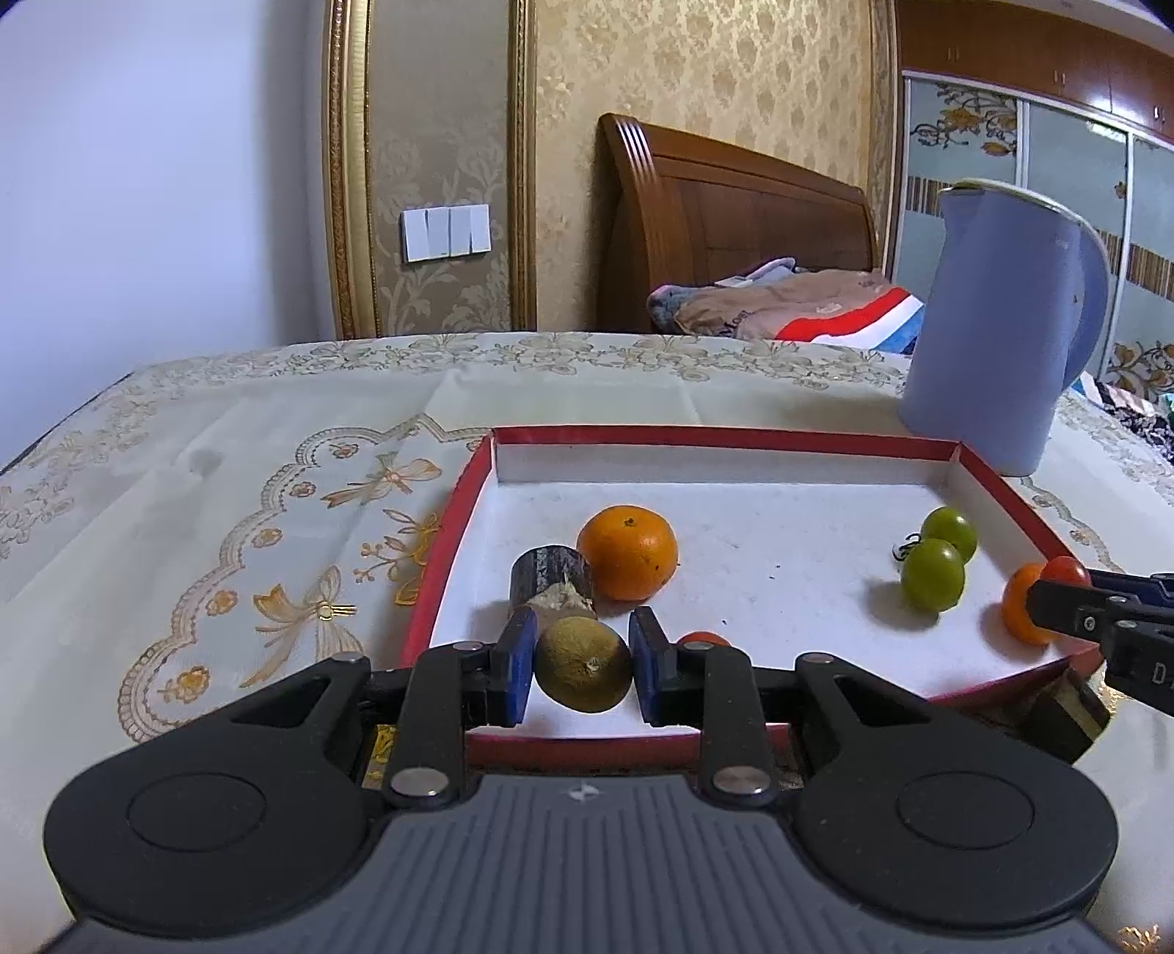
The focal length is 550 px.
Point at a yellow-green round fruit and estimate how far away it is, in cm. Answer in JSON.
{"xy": [580, 657], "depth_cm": 12.8}
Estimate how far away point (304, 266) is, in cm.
78.2
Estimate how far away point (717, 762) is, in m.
0.06
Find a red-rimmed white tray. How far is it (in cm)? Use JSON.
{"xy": [789, 525], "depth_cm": 28.7}
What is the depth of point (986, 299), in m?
0.32
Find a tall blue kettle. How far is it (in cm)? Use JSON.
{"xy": [1017, 310], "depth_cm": 30.7}
